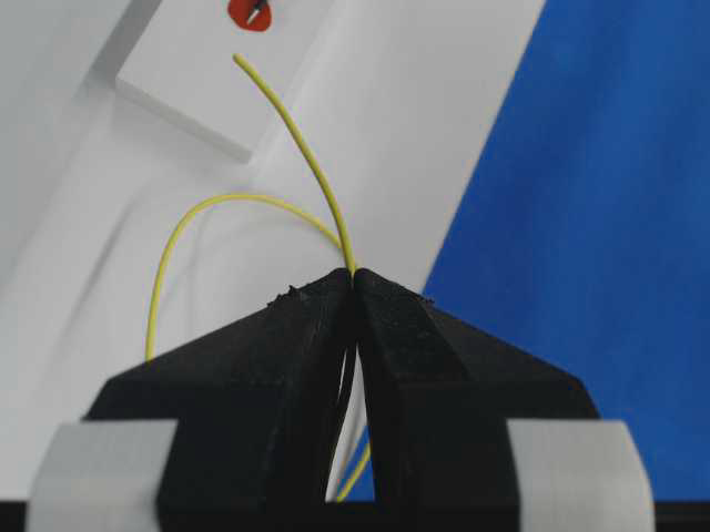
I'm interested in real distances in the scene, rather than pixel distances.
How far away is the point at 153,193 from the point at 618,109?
0.225 m

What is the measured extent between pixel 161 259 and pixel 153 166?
0.118ft

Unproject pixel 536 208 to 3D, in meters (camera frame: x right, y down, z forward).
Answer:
(0.088, -0.024, 0.321)

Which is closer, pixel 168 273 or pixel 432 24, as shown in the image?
pixel 168 273

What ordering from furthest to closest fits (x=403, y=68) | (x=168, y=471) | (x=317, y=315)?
(x=403, y=68) → (x=317, y=315) → (x=168, y=471)

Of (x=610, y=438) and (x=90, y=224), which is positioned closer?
(x=610, y=438)

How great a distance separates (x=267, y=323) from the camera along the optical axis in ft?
0.341

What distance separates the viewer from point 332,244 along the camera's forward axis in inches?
11.15

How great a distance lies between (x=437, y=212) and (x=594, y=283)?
85 mm

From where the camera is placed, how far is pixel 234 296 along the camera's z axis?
268 millimetres

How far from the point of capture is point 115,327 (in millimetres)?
253

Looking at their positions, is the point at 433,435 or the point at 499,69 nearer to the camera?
the point at 433,435

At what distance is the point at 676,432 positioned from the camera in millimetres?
327

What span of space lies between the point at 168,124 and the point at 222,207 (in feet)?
0.122

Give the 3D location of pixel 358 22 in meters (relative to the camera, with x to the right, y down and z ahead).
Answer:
(0.007, -0.101, 0.299)

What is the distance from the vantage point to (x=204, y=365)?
82 millimetres

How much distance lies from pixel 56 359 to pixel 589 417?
8.48 inches

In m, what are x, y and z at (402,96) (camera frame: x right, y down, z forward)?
(0.026, -0.070, 0.302)

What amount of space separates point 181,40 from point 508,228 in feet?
0.525

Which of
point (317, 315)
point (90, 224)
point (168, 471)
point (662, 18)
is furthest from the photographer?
point (662, 18)

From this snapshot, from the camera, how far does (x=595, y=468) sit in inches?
2.53

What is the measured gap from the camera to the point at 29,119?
252 mm

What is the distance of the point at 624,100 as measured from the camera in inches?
13.53
